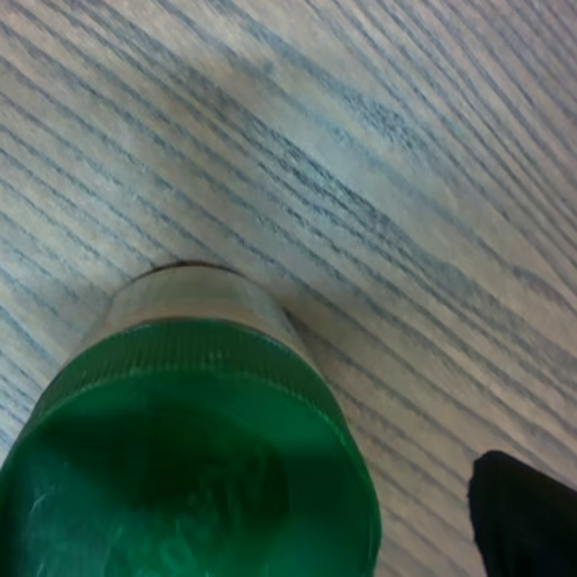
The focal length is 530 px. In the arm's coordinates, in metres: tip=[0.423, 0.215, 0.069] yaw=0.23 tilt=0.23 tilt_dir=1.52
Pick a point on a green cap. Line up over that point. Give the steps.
Green cap: pixel (183, 472)
Where the gripper would land: (222, 476)
Offset right in the image ≈ -0.007 m
Offset up in the image ≈ 0.008 m
Image right, in the arm's axes = (cos(yaw), sin(yaw)) = (cos(0.23), sin(0.23)) = (0.974, 0.228)
Image up, in the arm's axes = (-sin(yaw), cos(yaw)) = (-0.228, 0.974)
Move = offset right × image right + offset up × image up = -0.007 × (0.974, 0.228) + 0.008 × (-0.228, 0.974) = (-0.009, 0.006) m
New position = tip + move = (0.423, 0.215) + (-0.009, 0.006) = (0.414, 0.221) m
Distance to move = √((-0.009)² + 0.006²) = 0.011 m
Lined up already (within 0.02 m)? 0.011 < 0.02, so yes
